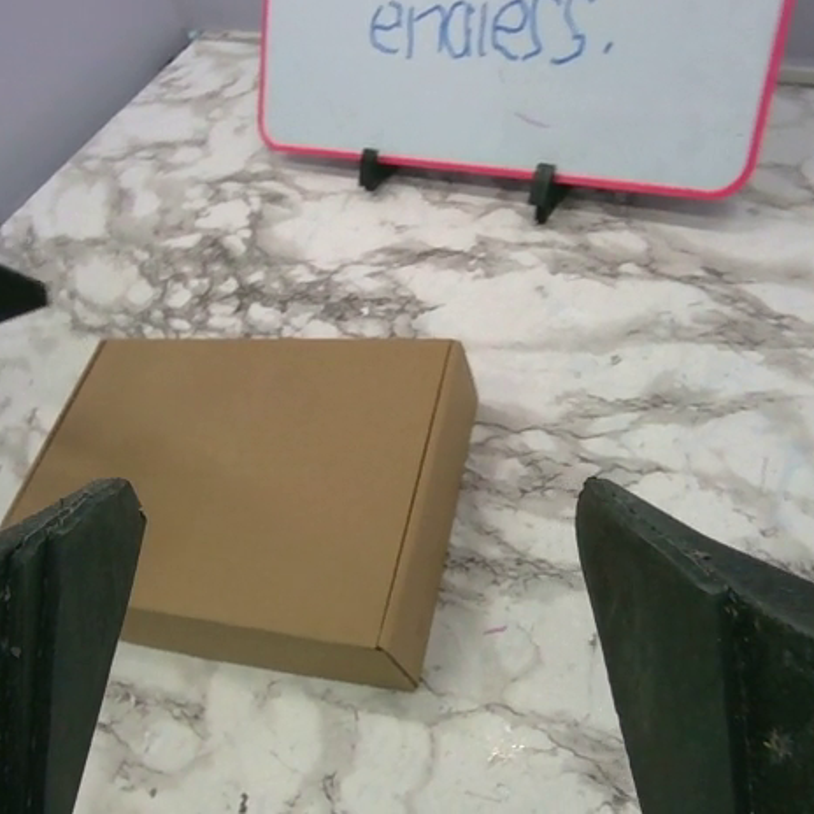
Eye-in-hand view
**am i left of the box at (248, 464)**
no

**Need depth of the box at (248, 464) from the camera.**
about 429mm

